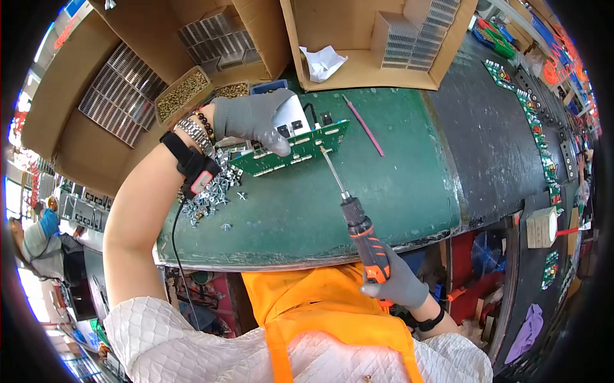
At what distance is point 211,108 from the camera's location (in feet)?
0.708

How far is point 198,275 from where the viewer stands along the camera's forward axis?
23.29 inches

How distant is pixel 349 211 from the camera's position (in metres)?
0.286

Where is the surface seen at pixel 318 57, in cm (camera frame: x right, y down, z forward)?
(3.4, -37.2, 48.9)

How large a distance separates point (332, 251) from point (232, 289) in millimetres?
642

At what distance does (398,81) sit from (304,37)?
303 millimetres

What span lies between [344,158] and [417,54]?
0.383 m

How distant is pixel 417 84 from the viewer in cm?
45.4

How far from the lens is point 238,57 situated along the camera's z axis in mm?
503

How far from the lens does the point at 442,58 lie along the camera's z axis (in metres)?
0.370

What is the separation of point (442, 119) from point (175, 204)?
75.5 centimetres

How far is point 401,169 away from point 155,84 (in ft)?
2.678

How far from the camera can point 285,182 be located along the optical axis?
427mm

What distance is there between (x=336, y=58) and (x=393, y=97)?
0.192m

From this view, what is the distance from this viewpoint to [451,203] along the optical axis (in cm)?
37.3

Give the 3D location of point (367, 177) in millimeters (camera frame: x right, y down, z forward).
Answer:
(130, -15, 413)

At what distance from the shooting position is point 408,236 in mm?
373

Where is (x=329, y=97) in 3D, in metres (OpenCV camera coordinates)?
(0.057, -0.224, 0.467)
